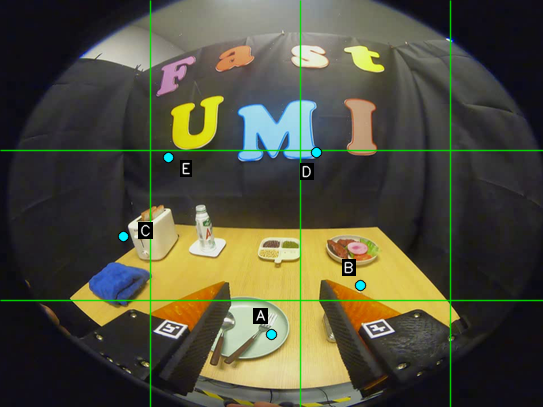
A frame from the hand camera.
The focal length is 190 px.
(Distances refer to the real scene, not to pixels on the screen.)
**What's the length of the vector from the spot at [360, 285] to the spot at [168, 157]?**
~107.9 centimeters

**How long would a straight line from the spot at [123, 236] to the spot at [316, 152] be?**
~143.3 centimeters

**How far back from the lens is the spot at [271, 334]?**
~29.6 centimeters

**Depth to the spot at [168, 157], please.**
~87.2 centimeters

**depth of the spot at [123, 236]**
~104.5 centimeters

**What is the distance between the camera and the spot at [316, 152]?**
~73.3 centimeters

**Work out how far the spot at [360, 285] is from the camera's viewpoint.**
~43.8 centimeters

